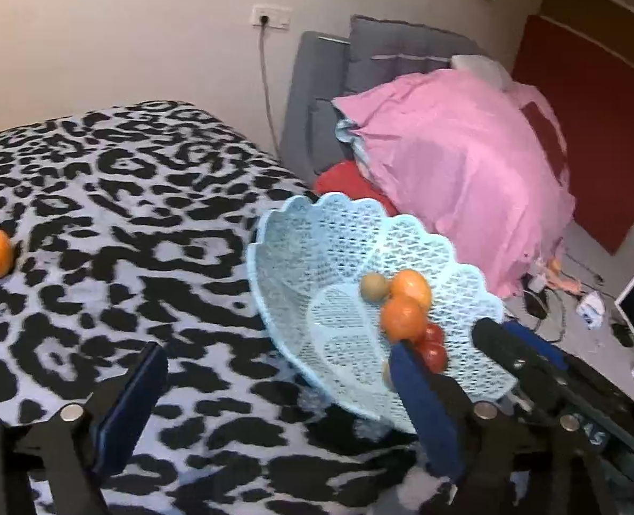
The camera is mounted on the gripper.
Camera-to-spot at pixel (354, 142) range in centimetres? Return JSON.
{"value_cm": 124.6}
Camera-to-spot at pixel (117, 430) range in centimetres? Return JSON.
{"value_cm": 5.7}
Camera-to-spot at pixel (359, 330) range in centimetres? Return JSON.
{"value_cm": 25.0}
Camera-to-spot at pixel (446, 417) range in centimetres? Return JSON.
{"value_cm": 7.1}
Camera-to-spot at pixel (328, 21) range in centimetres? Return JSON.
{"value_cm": 121.8}
